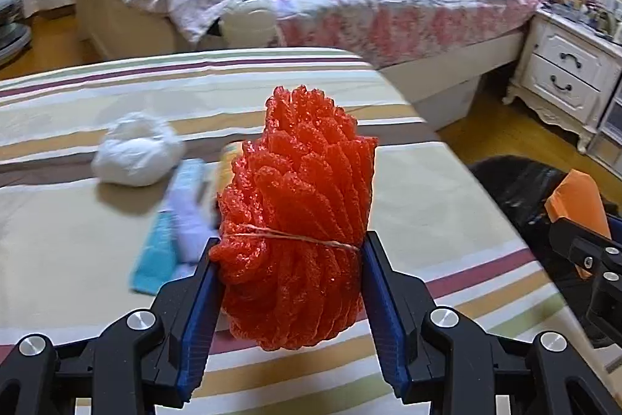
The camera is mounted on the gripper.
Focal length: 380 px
<question>Exceeds 6cm in width: the orange plastic bag ball?
A) No
B) Yes</question>
<answer>A</answer>
<question>Let me know the depth of the orange plastic bag ball.
A) 10.2cm
B) 17.7cm</question>
<answer>A</answer>
